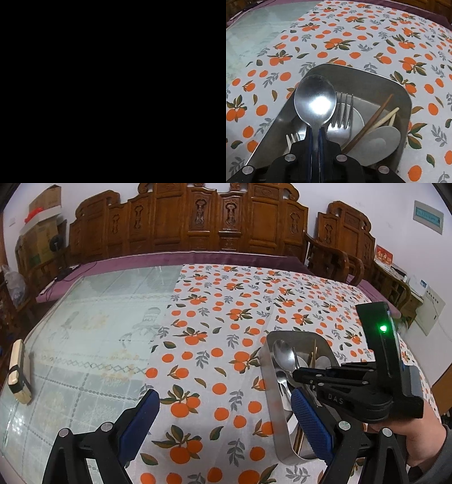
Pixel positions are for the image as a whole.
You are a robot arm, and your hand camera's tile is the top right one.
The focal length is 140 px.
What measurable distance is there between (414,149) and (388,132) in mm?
64

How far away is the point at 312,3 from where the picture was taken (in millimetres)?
487

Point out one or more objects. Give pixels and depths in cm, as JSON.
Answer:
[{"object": "white ceramic spoon", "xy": [379, 141], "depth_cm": 12.7}, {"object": "metal spoon", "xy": [315, 99], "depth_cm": 13.5}, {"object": "steel tray", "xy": [371, 79], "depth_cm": 15.5}]

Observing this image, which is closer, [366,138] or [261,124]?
[366,138]

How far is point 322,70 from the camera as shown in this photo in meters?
0.164

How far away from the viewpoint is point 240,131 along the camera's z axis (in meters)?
0.165

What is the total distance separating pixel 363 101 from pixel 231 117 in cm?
22.1

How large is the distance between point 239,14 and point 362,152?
5.347 ft

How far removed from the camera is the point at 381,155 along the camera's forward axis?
0.118 meters

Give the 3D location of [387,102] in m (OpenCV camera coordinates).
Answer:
(0.060, 0.013, 0.158)

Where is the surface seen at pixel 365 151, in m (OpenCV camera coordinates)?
(0.028, 0.058, 0.123)

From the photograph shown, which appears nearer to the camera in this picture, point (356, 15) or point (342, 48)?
point (342, 48)

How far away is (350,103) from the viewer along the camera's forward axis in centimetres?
15.0

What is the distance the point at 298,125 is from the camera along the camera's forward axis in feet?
0.493

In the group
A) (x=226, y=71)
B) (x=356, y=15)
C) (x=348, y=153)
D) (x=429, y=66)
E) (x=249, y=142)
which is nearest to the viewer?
(x=348, y=153)

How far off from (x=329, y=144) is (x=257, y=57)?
28.5 cm

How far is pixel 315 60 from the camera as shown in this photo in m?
0.248

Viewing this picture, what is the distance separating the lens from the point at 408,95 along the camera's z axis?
13.0 centimetres
